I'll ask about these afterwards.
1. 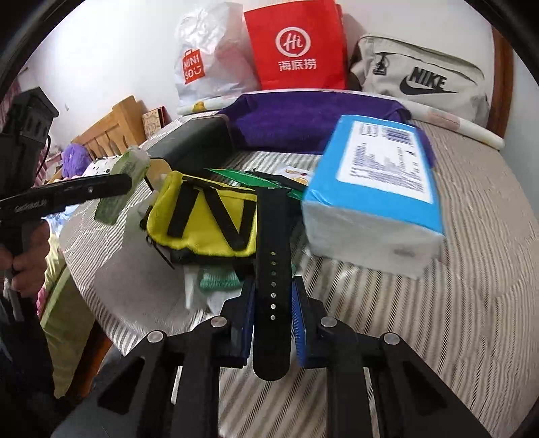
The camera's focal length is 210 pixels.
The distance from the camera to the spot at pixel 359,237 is 120 mm.
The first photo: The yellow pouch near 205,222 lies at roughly 142 mm from the camera.
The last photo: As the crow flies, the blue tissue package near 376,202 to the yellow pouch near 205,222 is 113 mm.
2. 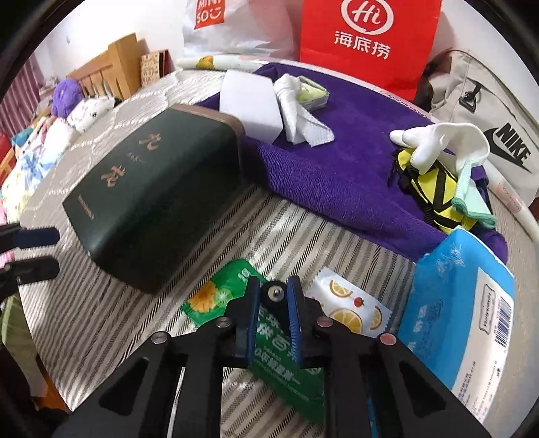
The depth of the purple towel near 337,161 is 181 mm.
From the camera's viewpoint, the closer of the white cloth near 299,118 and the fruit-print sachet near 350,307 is the fruit-print sachet.
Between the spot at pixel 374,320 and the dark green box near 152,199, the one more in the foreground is the dark green box near 152,199.
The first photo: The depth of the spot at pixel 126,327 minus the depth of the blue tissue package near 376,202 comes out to 33 mm.
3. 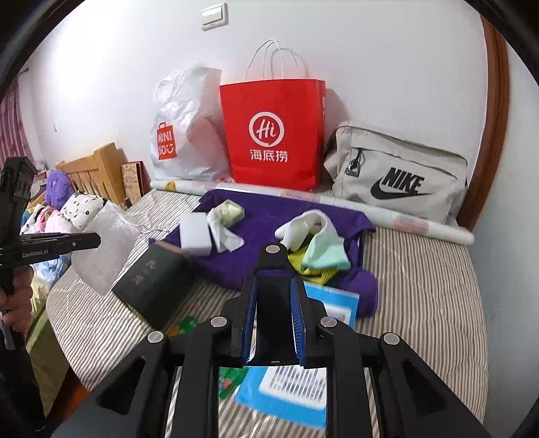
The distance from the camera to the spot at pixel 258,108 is 404 mm.
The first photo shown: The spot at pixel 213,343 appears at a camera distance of 66 mm.
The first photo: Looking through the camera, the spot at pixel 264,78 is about 449 mm away.
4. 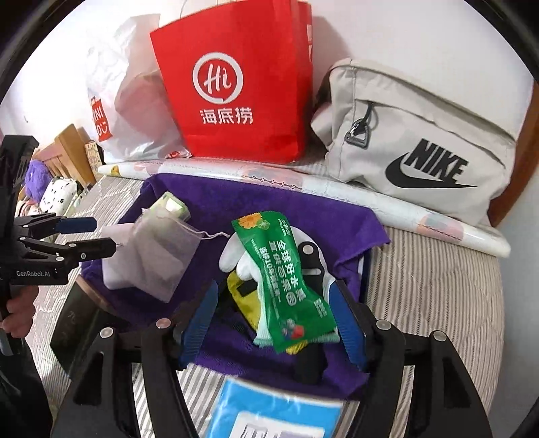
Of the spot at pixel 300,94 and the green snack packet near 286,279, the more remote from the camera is the spot at pixel 300,94.
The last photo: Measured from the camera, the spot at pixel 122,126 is 273 mm away.
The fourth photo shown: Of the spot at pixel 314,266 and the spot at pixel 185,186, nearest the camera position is the spot at pixel 314,266.
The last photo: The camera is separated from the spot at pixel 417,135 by 189 mm.
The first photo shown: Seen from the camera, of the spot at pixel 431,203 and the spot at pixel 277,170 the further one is the spot at pixel 277,170.
